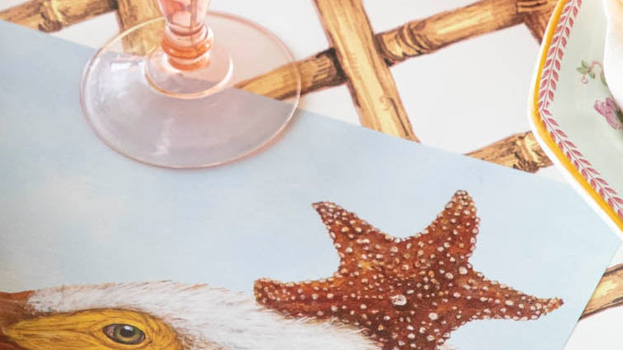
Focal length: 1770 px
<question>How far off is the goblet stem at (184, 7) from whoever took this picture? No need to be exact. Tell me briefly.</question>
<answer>583 mm from the camera.</answer>
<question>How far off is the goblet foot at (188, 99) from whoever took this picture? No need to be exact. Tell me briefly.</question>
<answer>609 mm from the camera.</answer>
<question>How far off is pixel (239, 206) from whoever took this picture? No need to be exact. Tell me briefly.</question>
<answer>582 mm from the camera.</answer>
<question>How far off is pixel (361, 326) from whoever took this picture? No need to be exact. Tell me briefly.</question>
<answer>555 mm from the camera.</answer>
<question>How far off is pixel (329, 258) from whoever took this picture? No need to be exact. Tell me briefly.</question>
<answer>570 mm from the camera.</answer>
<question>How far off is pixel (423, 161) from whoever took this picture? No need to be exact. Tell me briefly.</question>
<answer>587 mm from the camera.</answer>
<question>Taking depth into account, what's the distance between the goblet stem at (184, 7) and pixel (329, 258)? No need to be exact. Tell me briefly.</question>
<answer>Straight line: 96 mm.</answer>
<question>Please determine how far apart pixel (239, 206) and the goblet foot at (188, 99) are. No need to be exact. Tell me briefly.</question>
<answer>50 mm or so.</answer>
